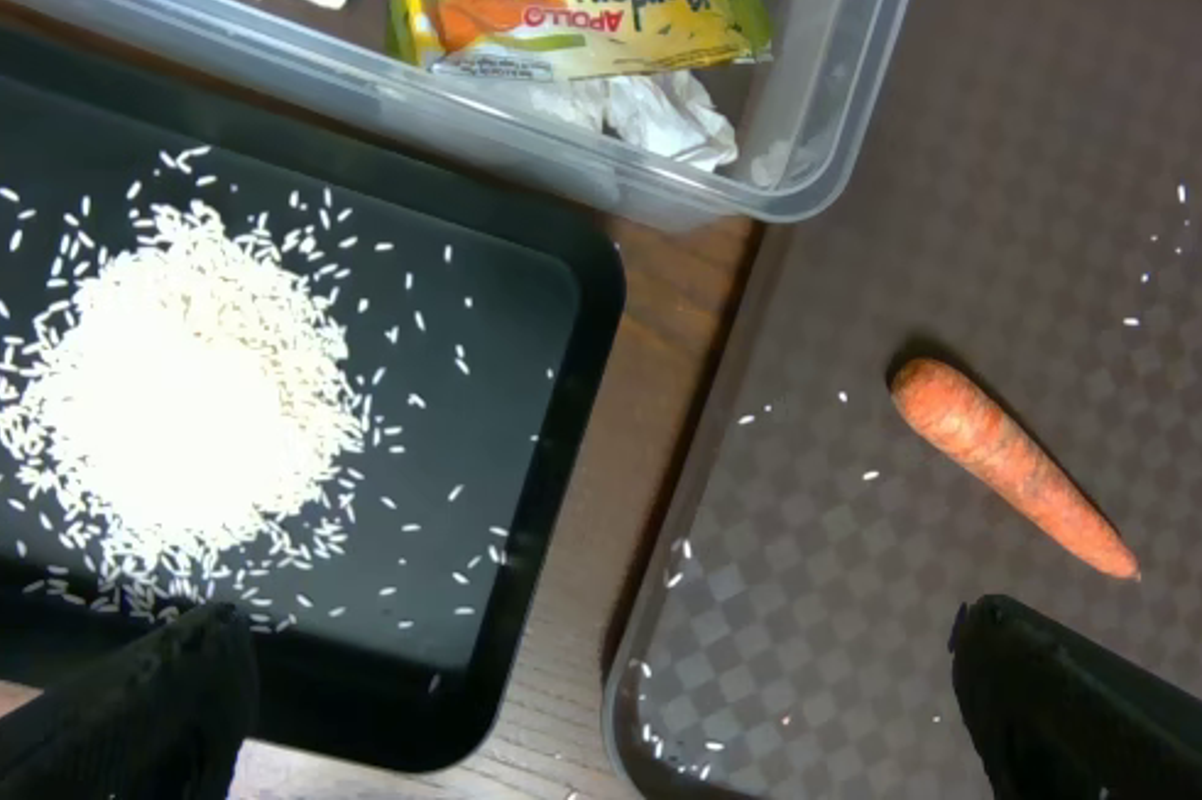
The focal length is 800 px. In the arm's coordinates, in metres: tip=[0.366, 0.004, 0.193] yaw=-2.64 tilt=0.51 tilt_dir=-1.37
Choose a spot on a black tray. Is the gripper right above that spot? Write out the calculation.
Black tray: pixel (57, 125)
Going straight down, the gripper lands at: (508, 466)
Offset right in the image ≈ -0.156 m
Offset up in the image ≈ 0.117 m
Image right, in the arm's axes = (cos(yaw), sin(yaw)) = (cos(-2.64), sin(-2.64)) = (-0.877, -0.481)
Image up, in the arm's axes = (-sin(yaw), cos(yaw)) = (0.481, -0.877)
Move = offset right × image right + offset up × image up = -0.156 × (-0.877, -0.481) + 0.117 × (0.481, -0.877) = (0.193, -0.028) m
New position = tip + move = (0.366, 0.004) + (0.193, -0.028) = (0.559, -0.024) m
Distance to move = √(0.193² + (-0.028)²) = 0.195 m
Lined up (within 0.02 m)? 0.195 ≥ 0.02, so no
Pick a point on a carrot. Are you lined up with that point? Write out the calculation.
Carrot: pixel (948, 409)
Going straight down, the gripper lands at: (508, 466)
Offset right in the image ≈ 0.165 m
Offset up in the image ≈ 0.022 m
Image right, in the arm's axes = (cos(yaw), sin(yaw)) = (cos(-2.64), sin(-2.64)) = (-0.877, -0.481)
Image up, in the arm's axes = (-sin(yaw), cos(yaw)) = (0.481, -0.877)
Move = offset right × image right + offset up × image up = 0.165 × (-0.877, -0.481) + 0.022 × (0.481, -0.877) = (-0.134, -0.099) m
New position = tip + move = (0.366, 0.004) + (-0.134, -0.099) = (0.232, -0.095) m
Distance to move = √((-0.134)² + (-0.099)²) = 0.167 m
Lined up (within 0.02 m)? 0.167 ≥ 0.02, so no
